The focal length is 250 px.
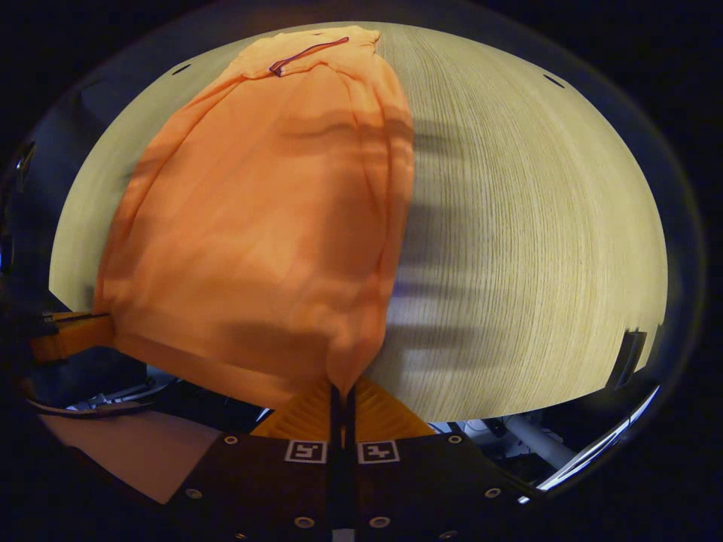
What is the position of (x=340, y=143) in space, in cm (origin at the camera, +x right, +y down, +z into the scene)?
(-1.2, -9.9, 14.4)

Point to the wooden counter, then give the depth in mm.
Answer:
[533, 226], 137 mm

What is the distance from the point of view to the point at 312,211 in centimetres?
13.7

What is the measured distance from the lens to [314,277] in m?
0.132

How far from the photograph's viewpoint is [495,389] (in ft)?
0.420

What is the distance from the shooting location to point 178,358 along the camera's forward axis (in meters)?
0.124

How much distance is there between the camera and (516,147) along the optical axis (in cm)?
14.5

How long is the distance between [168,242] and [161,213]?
3.3 centimetres

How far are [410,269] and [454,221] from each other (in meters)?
0.045

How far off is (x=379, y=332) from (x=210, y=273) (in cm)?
11.1

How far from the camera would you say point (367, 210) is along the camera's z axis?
13.7 centimetres

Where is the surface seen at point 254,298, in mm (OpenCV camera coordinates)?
(-62, 18, 130)

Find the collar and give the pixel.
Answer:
(307, 54)

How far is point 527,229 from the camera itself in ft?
0.450

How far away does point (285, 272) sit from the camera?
0.433 feet

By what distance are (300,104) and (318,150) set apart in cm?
6.9
